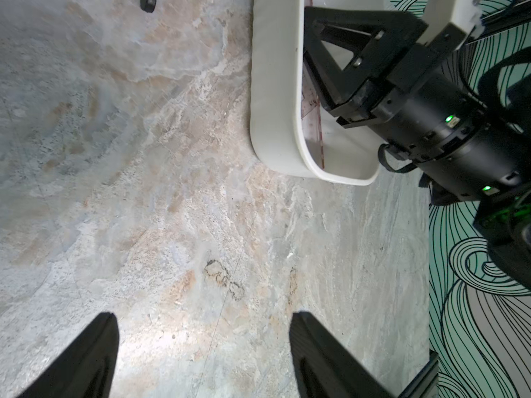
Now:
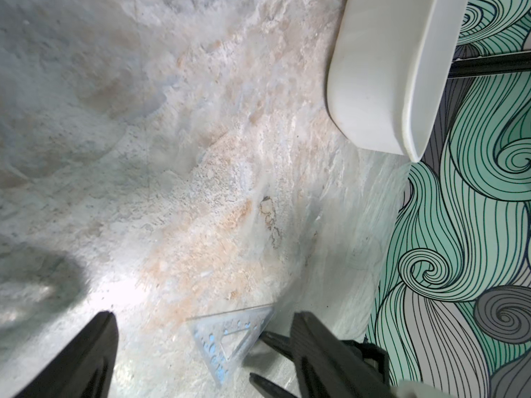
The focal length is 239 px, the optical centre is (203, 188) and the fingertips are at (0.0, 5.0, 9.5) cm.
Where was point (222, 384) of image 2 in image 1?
out of view
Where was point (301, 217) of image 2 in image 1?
[264, 262]
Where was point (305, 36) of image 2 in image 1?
[211, 121]
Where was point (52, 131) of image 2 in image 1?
out of view
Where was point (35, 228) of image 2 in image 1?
out of view
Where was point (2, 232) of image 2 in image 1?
out of view
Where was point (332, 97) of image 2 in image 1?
[258, 152]
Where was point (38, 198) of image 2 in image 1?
out of view
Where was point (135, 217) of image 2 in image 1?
[74, 322]
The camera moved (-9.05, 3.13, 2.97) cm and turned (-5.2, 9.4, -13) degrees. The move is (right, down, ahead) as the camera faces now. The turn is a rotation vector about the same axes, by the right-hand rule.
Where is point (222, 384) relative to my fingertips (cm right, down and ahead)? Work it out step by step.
Same point in image 1: out of view, so can't triangulate
Depth by eye ≈ 19.7 cm
Right of the camera ≈ 1.6 cm
Down from the camera ≈ 15.1 cm
Offset = (right, down, depth) − fingertips = (1.6, 15.1, 19.7) − (0.0, 5.0, 9.5) = (1.6, 10.1, 10.2) cm
If I closed now, would that point be between the fingertips? no
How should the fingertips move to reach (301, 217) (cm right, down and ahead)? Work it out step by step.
Same point in image 1: (264, 262)
Lens distortion: small
Without the rotation = (264, 262) rotated by (5.2, -9.4, 13) degrees = (208, 244)
Shift in x = 208 − 301 = -93 px
Pixels from centre = 208 − 203 = 5 px
Depth = (focal length × move right − pixels from centre × move ahead) ÷ shift = (239 × (-9.05) − 5 × 2.97) ÷ (-93) = (-2162.95 − 14.85) ÷ (-93) = -2177.8 ÷ (-93) = 23.4 cm
Right of the camera = (x − centre x) × depth ÷ focal length = (301 − 203) × 23.4 ÷ 239 = 9.6 cm
Down from the camera = (y − centre y) × depth ÷ focal length = (217 − 188) × 23.4 ÷ 239 = 2.8 cm
Offset = (right, down, depth) − fingertips = (9.6, 2.8, 23.4) − (0.0, 5.0, 9.5) = (9.6, -2.2, 13.9) cm
If I closed now, would that point be between the fingertips? no
